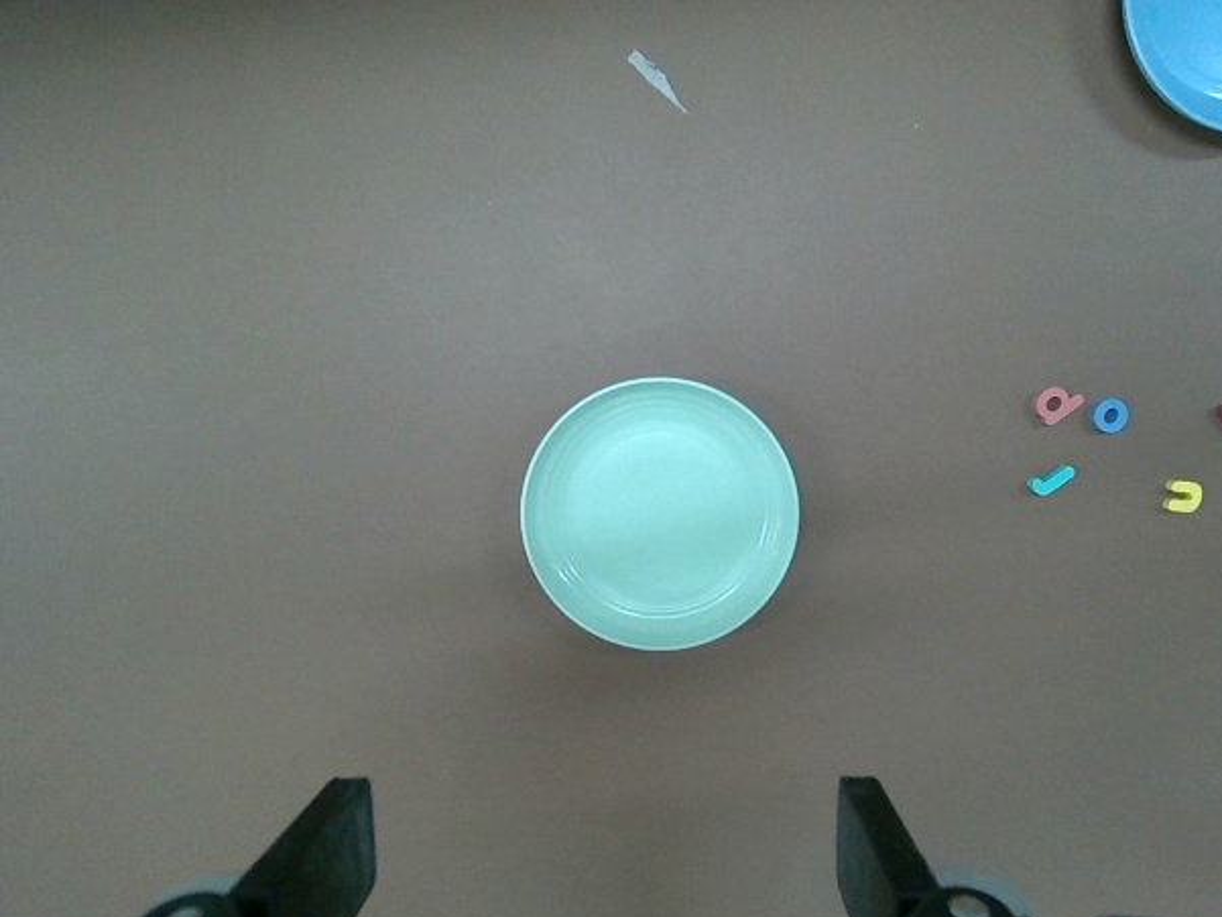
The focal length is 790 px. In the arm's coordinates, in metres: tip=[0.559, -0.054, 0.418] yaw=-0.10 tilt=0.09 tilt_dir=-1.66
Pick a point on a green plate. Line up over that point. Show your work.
Green plate: at (661, 503)
Where the gripper would land: (642, 478)
Gap right in the image: about 0.014 m
Gap up in the image: about -0.019 m
Image right, in the arm's axes = (cos(yaw), sin(yaw)) = (cos(-0.10), sin(-0.10)) = (0.995, -0.100)
Image up, in the arm's axes = (-sin(yaw), cos(yaw)) = (0.100, 0.995)
Move = gap right * image right + gap up * image up = 0.014 * (0.995, -0.100) + (-0.019) * (0.100, 0.995) = (0.012, -0.020) m
Target = tip + move = (0.559, -0.054) + (0.012, -0.020) = (0.571, -0.074) m
Distance to move = sqrt(0.012^2 + (-0.020)^2) = 0.023 m
Lined up before moving (within 0.02 m)? 0.023 >= 0.02, so no
